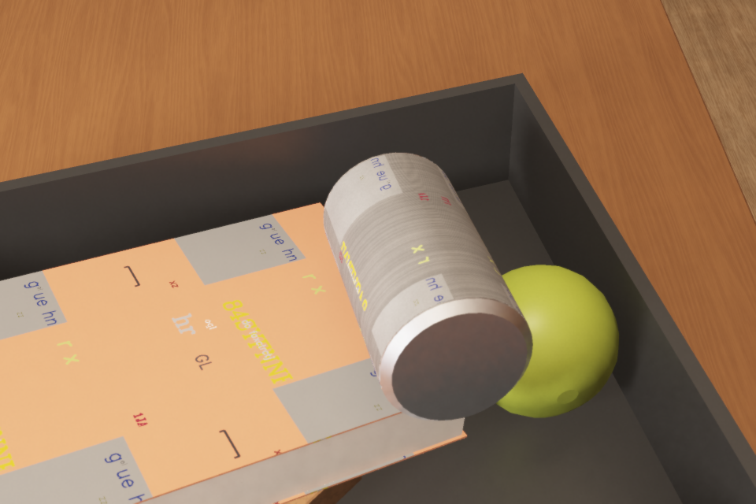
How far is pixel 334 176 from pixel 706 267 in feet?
0.693

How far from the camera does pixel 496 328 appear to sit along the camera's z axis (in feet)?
1.490

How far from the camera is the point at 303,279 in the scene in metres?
0.555

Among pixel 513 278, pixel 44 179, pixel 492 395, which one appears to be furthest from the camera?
pixel 44 179

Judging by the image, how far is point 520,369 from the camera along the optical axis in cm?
47.1

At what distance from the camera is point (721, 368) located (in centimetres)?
57.3

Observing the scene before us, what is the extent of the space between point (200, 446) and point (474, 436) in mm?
146

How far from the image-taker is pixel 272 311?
535 mm

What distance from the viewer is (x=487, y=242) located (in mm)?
635

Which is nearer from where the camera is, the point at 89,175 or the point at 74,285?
the point at 74,285

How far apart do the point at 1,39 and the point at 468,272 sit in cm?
46.9

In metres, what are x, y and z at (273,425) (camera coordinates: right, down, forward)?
(-0.044, 0.073, 0.475)

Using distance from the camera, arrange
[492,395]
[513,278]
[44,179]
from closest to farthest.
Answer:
[492,395], [513,278], [44,179]

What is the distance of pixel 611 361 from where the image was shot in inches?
20.48

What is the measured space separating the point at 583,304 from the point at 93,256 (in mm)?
273

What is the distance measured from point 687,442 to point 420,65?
13.63 inches

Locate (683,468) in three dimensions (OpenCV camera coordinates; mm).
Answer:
(137, 97, 507)

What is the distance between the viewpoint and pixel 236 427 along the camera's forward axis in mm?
473

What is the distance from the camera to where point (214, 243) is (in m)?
0.574

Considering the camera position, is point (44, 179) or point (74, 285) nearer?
point (74, 285)

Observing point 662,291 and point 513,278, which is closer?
point 513,278

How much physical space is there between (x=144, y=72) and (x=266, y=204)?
0.185 m

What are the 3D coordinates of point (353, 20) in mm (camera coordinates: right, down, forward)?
(-17, -162, 789)
